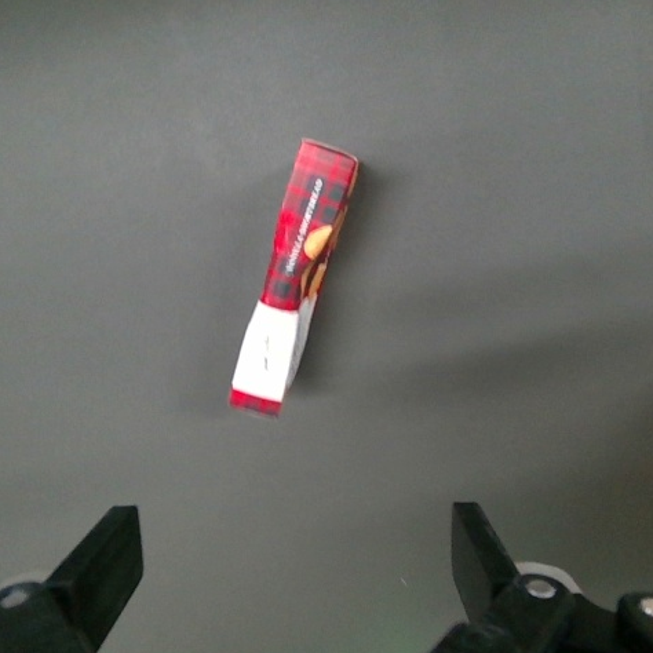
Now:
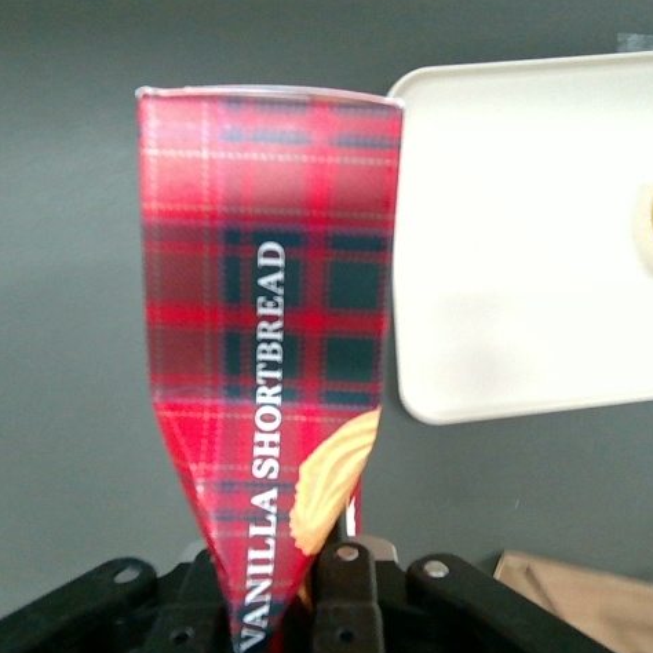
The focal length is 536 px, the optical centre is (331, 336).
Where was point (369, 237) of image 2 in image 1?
moved
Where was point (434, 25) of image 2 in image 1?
out of view
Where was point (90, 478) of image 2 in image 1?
[398, 277]
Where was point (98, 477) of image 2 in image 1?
[405, 275]
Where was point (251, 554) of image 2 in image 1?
moved
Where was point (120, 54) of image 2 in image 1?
out of view
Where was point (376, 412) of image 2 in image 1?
moved
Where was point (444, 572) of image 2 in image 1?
on the gripper
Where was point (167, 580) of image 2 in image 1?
on the gripper
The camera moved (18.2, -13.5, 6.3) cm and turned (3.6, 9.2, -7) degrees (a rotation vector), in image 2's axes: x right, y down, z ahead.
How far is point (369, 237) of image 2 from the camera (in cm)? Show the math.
In image 1: it moved, so can't triangulate
Estimated depth ≈ 7.9 cm
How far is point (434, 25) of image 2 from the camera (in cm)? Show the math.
In image 1: out of view, so can't triangulate
Estimated depth ≈ 37.8 cm
